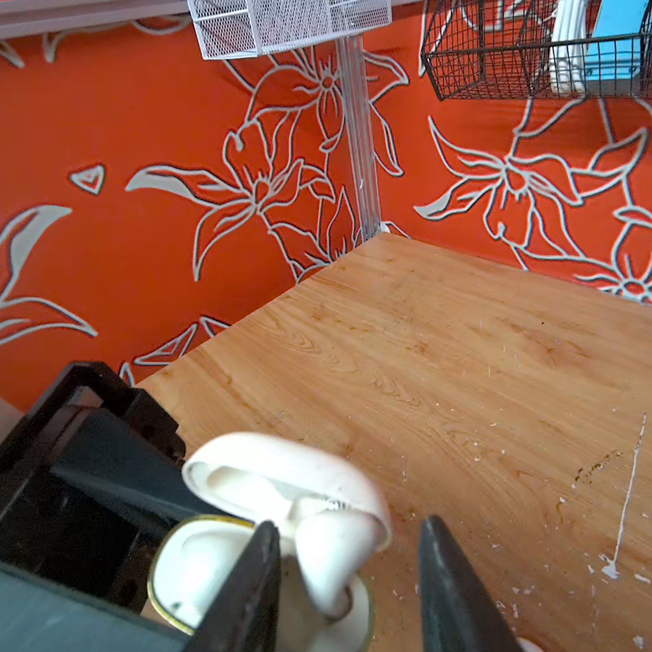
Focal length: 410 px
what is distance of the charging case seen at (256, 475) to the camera approximately 10.1 cm
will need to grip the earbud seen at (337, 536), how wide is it approximately 1.5 cm
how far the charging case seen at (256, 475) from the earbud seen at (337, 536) approximately 2.5 cm
